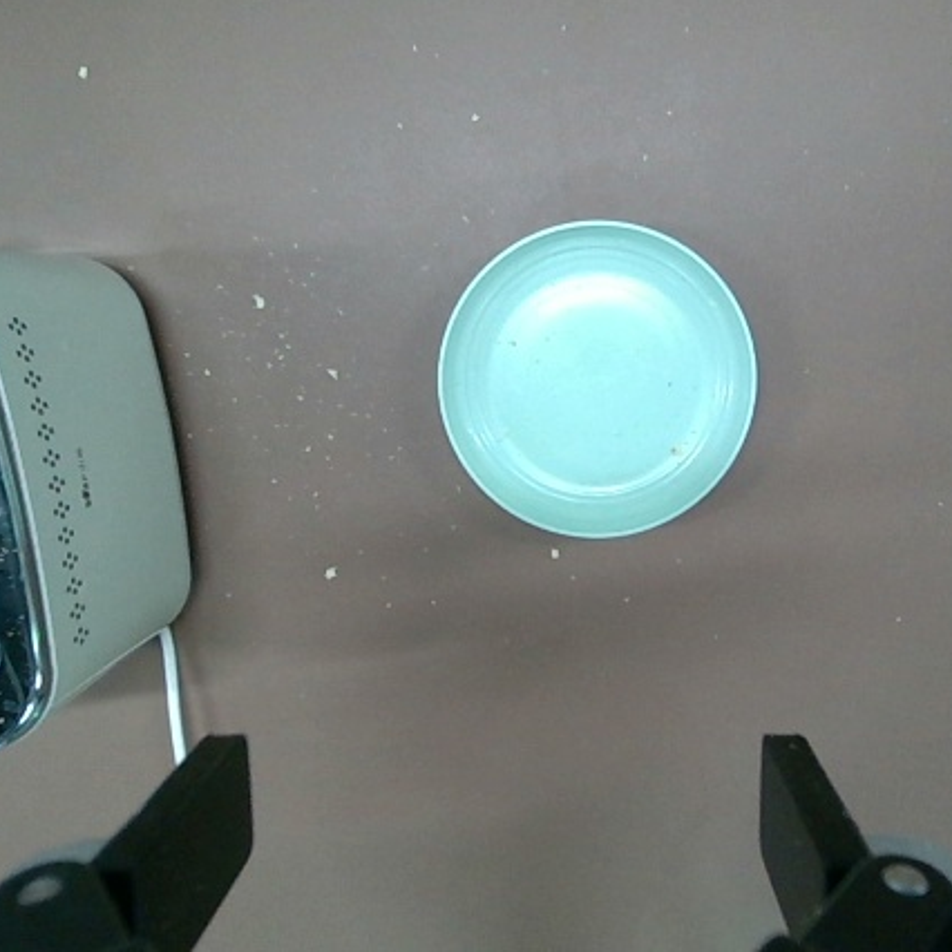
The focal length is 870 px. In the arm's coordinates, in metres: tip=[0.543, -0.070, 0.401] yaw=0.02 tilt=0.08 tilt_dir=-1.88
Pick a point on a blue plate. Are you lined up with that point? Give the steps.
Blue plate: at (597, 349)
Where the gripper would land: (563, 421)
Error right in the picture: about 0.023 m
Error up in the picture: about 0.046 m
Picture right, in the arm's axes = (cos(yaw), sin(yaw)) = (cos(0.02), sin(0.02)) = (1.000, 0.020)
Picture up, in the arm's axes = (-sin(yaw), cos(yaw)) = (-0.020, 1.000)
Move = error right * picture right + error up * picture up = 0.023 * (1.000, 0.020) + 0.046 * (-0.020, 1.000) = (0.022, 0.046) m
New position = tip + move = (0.543, -0.070) + (0.022, 0.046) = (0.565, -0.024) m
Length of the move = sqrt(0.022^2 + 0.046^2) = 0.051 m
Lined up (within 0.02 m)? 0.051 >= 0.02, so no
